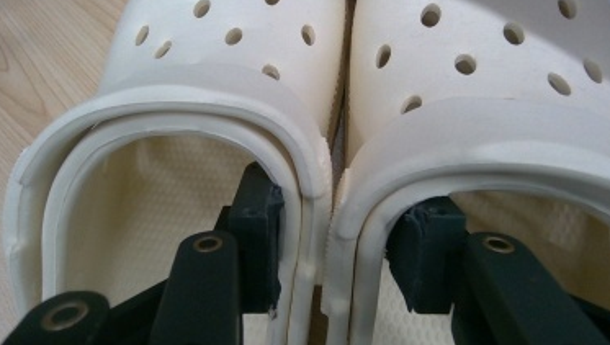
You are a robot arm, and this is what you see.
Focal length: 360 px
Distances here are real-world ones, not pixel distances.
Report the point-to-point distance between point [251, 211] and point [394, 206].
roughly 0.031 m

Determine whether point [394, 206] is located at a distance greater than 0.05 m from the camera.
yes

How far is point [275, 22] from me, looking through this camera?
roughly 0.107 m

Is point [26, 102] farther from the camera than point [237, 223]?
yes

From the camera, how far is point [251, 211]?
roughly 0.074 m

